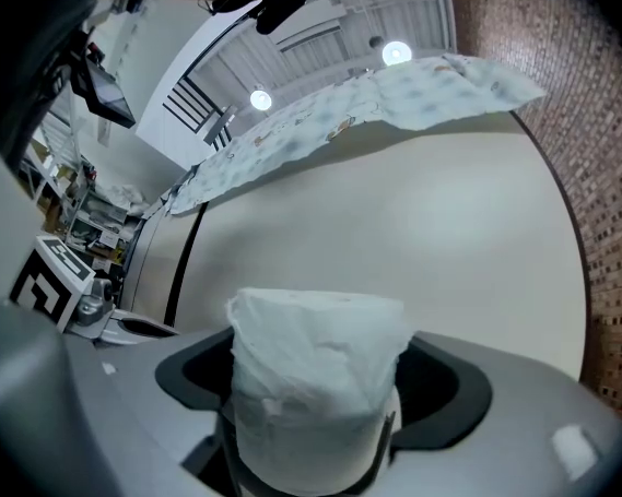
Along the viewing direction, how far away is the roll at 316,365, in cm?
Approximately 7.7cm.
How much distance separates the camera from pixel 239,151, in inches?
Approximately 21.9in.
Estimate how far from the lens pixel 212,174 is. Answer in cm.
Approximately 61.2cm.
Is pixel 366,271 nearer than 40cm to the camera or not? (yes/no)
Yes.
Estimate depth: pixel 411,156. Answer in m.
Approximately 0.197m.
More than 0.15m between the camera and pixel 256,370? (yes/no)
No.
